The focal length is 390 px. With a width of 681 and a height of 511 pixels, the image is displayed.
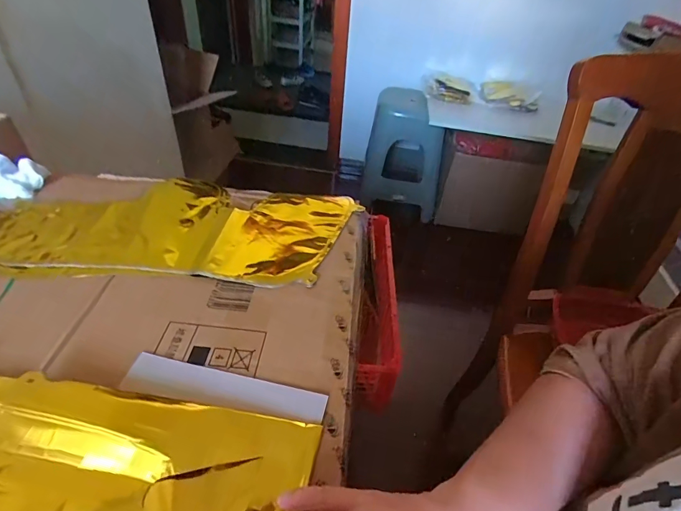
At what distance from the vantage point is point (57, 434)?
278 mm

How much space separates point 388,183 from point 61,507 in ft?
7.019

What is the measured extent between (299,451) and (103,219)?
1.202 ft

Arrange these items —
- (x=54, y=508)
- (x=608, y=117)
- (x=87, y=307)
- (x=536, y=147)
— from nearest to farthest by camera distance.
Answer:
(x=54, y=508) < (x=87, y=307) < (x=608, y=117) < (x=536, y=147)

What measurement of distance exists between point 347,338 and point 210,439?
0.477ft

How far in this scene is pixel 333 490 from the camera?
250 millimetres

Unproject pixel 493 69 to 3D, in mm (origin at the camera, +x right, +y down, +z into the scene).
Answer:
(962, -1165, 2386)

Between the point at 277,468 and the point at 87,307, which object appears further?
the point at 87,307

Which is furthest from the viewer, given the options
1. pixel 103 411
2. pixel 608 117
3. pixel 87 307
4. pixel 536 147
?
pixel 536 147

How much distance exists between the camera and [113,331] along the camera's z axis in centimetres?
36.2

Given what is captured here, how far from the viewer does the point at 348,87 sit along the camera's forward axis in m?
2.148

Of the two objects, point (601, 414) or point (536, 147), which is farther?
point (536, 147)

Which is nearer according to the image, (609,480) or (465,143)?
(609,480)

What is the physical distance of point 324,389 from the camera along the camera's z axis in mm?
335

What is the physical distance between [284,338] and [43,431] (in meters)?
0.182

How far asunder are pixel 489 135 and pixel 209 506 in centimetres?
181.9

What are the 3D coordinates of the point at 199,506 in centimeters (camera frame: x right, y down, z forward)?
(-9.2, 16.5, 25.9)

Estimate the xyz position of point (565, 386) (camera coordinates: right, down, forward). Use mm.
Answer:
(185, 107, 305)

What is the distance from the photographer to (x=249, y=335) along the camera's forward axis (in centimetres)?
36.9

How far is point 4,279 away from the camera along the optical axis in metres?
0.402

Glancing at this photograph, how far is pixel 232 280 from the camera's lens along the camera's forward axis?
1.377 ft

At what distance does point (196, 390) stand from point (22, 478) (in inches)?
4.36

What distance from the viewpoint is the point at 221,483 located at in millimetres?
269
